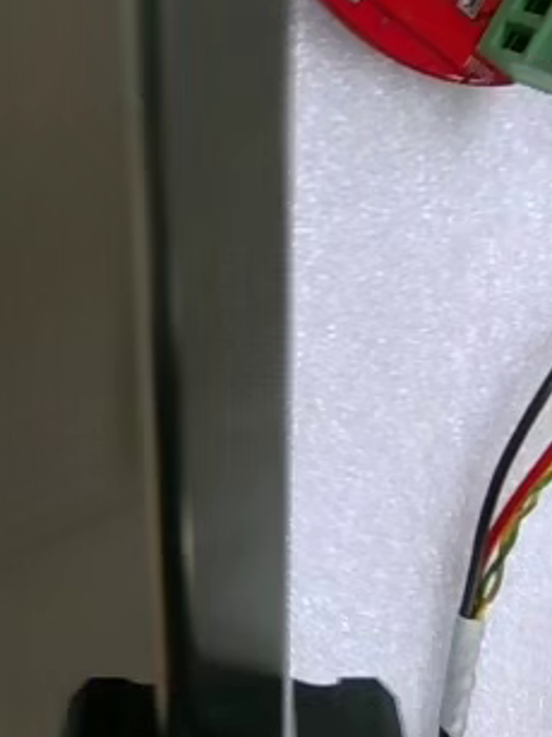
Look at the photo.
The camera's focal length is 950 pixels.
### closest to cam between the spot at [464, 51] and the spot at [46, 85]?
spot at [46, 85]

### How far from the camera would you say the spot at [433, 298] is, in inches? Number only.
6.9

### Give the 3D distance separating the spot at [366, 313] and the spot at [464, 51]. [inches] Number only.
1.8

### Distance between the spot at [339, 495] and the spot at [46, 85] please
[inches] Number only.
3.9

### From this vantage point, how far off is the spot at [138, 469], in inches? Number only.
5.1

